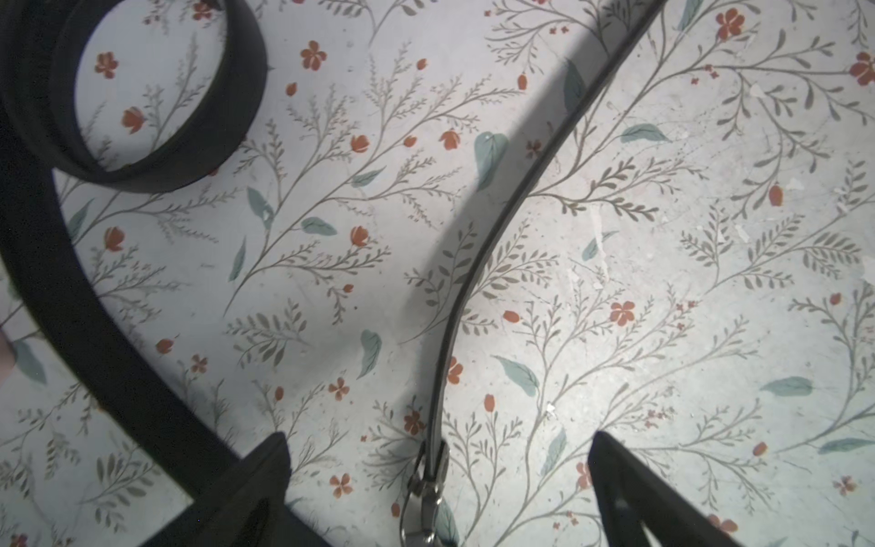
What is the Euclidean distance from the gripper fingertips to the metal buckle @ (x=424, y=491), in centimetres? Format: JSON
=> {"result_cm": 9.0}
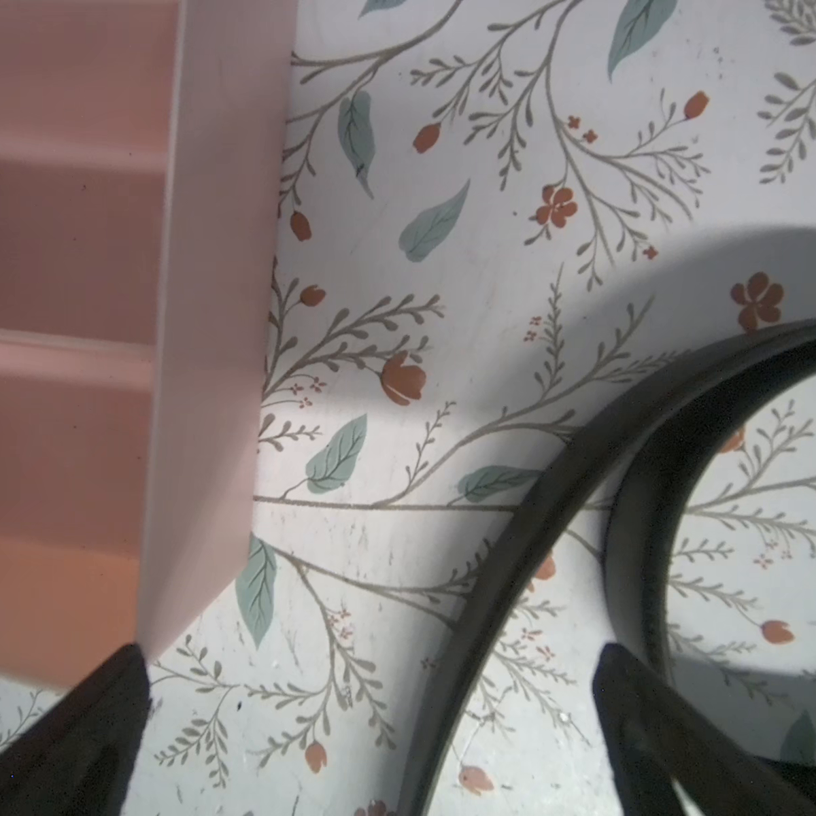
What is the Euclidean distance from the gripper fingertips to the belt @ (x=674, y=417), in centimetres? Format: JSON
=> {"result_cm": 10.6}
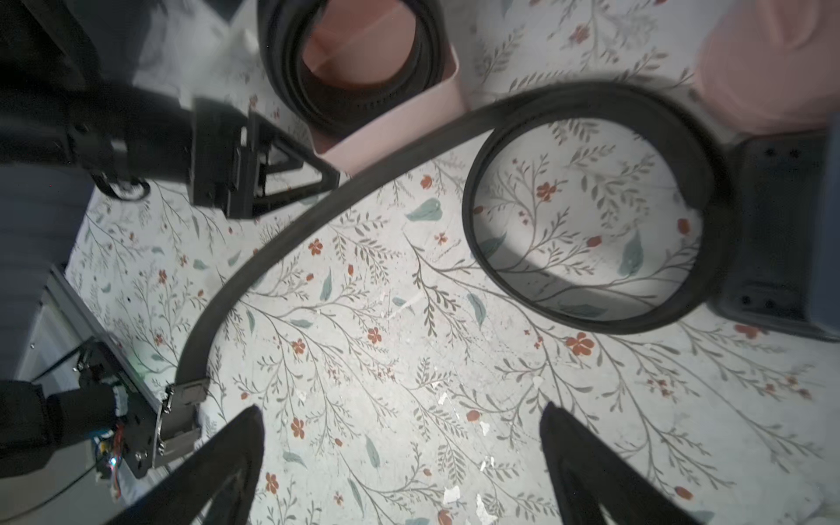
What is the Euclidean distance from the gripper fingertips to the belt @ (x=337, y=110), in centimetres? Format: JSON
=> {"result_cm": 22.2}
